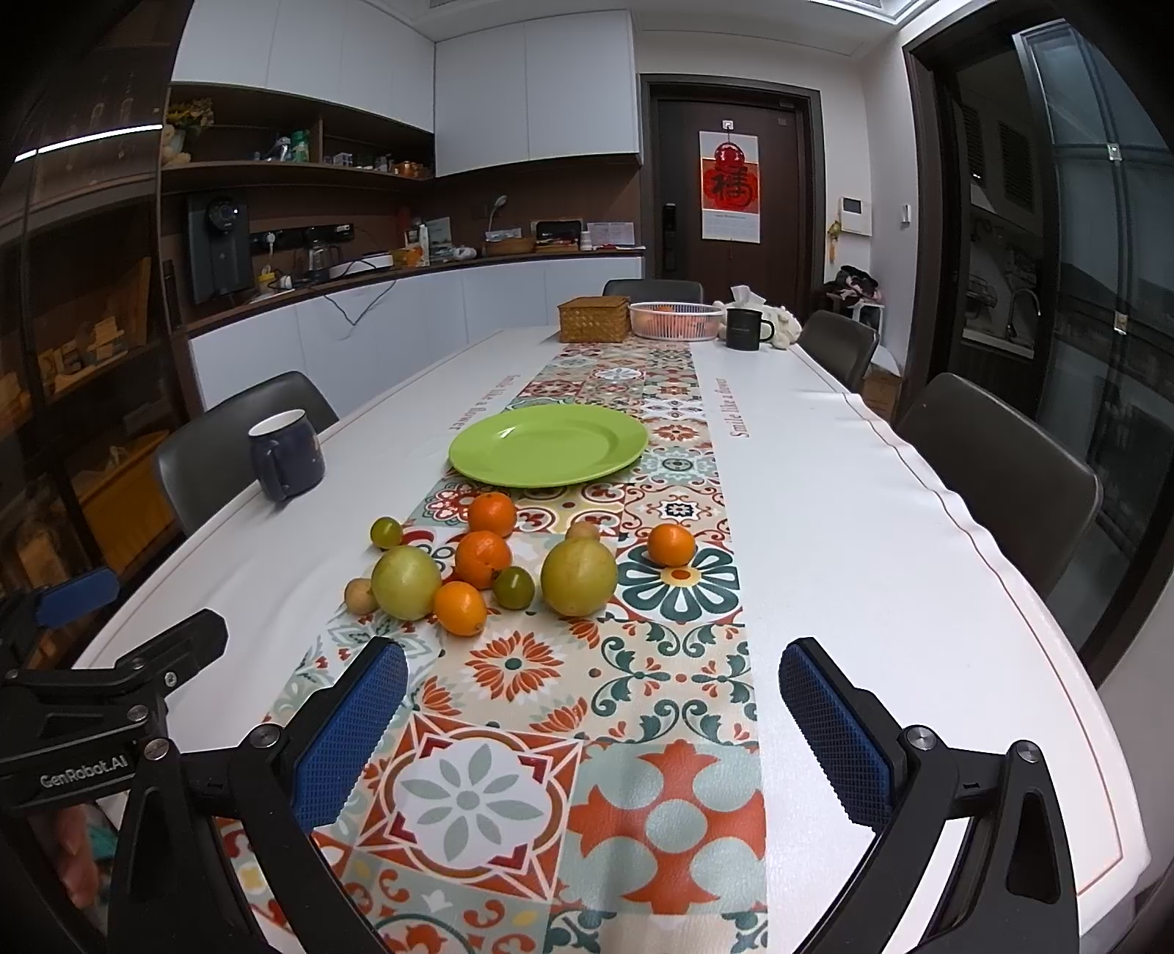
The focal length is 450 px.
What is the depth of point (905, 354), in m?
1.595
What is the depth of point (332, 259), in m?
1.411
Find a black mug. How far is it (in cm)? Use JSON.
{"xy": [283, 445], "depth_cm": 41.1}
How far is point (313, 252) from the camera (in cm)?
132.6
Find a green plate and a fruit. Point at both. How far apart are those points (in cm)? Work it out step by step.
Green plate: at (544, 445), depth: about 51.0 cm
Fruit: at (405, 577), depth: about 26.4 cm
Offset in the image plane: about 12.8 cm
Depth offset = 51.0 - 26.4 = 24.6 cm
Straight-line distance = sqrt(offset in the image plane^2 + depth offset^2) = sqrt(12.8^2 + 24.6^2) = 27.7 cm
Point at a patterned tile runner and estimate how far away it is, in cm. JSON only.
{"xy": [560, 787], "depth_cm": 18.6}
